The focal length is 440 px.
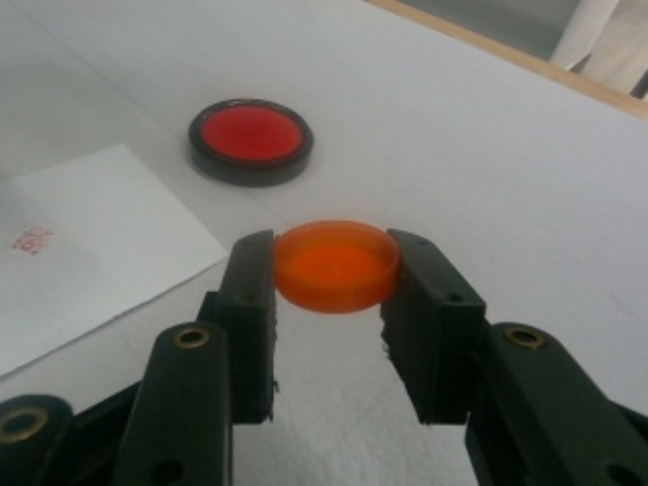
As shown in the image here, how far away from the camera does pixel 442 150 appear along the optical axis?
27.8 cm

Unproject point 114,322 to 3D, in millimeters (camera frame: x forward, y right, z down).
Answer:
(160, -79, 30)

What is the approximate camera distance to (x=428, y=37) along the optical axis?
1.328 ft

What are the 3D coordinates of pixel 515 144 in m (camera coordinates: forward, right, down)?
(0.296, 0.124, -0.064)

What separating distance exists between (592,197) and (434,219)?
10.7cm

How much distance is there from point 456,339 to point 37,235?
0.604 feet

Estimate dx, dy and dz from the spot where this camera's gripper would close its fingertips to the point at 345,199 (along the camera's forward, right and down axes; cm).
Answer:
(11.9, 1.0, -2.9)

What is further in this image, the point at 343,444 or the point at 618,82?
the point at 618,82

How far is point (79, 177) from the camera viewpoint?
0.211 m

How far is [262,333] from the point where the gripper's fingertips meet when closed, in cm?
5.0

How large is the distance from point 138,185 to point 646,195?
0.293 metres

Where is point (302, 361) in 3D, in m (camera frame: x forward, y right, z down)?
(0.163, -0.008, 0.044)

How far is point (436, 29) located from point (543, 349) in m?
0.474

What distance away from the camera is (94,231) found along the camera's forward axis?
18.8 cm

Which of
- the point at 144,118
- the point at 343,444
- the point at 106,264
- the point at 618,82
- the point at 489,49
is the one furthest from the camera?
the point at 618,82

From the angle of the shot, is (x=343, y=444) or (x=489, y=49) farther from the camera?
(x=489, y=49)

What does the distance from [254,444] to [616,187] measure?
26.1 centimetres

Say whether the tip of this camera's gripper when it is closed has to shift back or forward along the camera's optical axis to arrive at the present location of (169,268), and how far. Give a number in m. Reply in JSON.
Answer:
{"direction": "forward", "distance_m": 0.069}

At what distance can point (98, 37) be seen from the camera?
316 mm

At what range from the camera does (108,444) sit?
0.061 metres

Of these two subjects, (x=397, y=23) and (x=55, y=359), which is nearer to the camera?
(x=55, y=359)

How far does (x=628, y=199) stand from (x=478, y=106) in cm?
11.3

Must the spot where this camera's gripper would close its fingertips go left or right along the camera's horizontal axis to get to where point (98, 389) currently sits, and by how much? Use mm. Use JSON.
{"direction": "left", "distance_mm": 76}

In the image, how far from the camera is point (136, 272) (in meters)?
0.178

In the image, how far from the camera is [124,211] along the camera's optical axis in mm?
200

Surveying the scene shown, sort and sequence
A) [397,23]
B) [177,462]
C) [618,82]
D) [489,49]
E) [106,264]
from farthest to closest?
1. [618,82]
2. [489,49]
3. [397,23]
4. [106,264]
5. [177,462]

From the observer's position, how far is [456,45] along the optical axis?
0.401m
